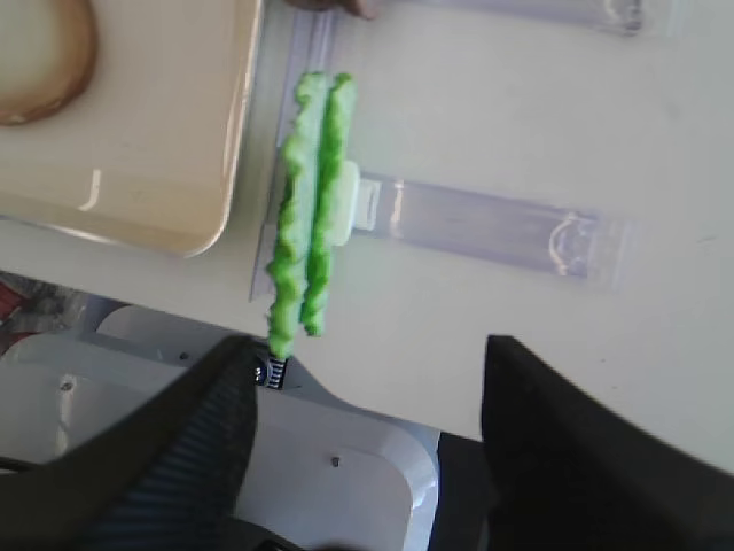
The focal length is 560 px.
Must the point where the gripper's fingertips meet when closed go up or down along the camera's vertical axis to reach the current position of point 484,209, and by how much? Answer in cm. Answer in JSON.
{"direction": "up", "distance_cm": 5.8}

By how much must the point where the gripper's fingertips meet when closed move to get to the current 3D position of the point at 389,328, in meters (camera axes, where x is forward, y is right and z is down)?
(0.184, 0.011, 0.005)

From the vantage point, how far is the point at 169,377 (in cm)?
59.6

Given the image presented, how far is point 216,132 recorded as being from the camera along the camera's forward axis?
1.013 feet

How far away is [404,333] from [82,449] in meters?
0.234

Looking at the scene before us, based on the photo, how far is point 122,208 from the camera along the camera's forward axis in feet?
1.052

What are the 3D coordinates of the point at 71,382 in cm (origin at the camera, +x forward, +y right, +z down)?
(59.3, -31.3, 13.1)

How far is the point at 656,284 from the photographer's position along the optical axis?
28.2 centimetres

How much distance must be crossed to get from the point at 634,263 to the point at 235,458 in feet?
0.787

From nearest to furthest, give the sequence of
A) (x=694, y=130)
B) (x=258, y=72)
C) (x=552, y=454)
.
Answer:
(x=552, y=454)
(x=694, y=130)
(x=258, y=72)

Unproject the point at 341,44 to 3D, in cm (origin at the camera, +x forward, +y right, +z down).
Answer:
(29.5, -1.5, -11.2)

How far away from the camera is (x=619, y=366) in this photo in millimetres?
288

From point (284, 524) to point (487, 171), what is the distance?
0.441 m

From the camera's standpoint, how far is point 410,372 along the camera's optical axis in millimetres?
303

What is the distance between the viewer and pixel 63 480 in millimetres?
66

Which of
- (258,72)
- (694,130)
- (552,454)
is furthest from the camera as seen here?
(258,72)

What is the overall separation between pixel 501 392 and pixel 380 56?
0.228m

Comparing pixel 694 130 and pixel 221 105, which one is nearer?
pixel 694 130

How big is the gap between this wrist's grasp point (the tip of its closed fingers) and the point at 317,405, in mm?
471

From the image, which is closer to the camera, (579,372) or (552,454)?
(552,454)

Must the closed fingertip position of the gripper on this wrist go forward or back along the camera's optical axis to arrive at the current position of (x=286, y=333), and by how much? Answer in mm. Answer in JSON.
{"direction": "forward", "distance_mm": 80}

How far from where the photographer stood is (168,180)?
12.41 inches

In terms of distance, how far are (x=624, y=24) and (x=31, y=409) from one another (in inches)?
25.38

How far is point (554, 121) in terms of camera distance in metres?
0.283

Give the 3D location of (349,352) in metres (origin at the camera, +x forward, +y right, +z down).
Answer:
(0.307, -0.011, 0.052)

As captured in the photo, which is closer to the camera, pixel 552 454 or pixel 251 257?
pixel 552 454

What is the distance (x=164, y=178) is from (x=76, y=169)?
54mm
